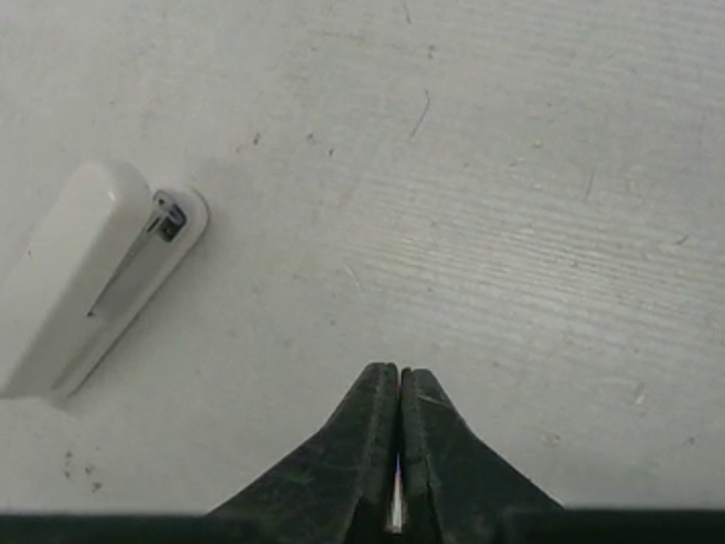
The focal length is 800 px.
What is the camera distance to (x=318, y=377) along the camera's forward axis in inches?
11.70

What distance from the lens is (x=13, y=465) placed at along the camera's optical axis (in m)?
0.347

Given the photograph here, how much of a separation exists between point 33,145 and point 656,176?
0.269m

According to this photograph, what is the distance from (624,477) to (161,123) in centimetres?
23.1

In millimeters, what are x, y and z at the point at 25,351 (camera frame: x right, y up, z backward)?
(-123, -29, -301)

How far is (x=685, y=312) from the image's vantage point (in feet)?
0.822

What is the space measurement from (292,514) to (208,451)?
9.48 inches

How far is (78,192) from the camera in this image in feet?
0.952

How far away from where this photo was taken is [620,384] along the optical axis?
0.255 meters

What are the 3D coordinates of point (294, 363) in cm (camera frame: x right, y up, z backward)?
(-2.5, -3.4, -30.2)

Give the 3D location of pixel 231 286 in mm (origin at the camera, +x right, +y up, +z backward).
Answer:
(-51, -6, -318)

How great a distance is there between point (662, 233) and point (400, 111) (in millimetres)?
106

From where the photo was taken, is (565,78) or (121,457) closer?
(565,78)

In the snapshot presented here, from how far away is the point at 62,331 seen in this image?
30.5 centimetres

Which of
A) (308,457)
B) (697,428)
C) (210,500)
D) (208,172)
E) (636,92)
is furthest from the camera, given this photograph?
(208,172)

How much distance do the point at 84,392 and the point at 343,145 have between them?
0.149 m

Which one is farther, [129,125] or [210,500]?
[129,125]

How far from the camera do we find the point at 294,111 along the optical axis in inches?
12.57

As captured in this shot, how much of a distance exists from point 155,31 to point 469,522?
0.320m

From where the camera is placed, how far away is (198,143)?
0.334 m

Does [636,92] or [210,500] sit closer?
[636,92]

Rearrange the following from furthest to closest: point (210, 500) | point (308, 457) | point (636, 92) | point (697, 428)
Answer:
point (210, 500), point (636, 92), point (697, 428), point (308, 457)

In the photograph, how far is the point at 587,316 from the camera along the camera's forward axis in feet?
0.861
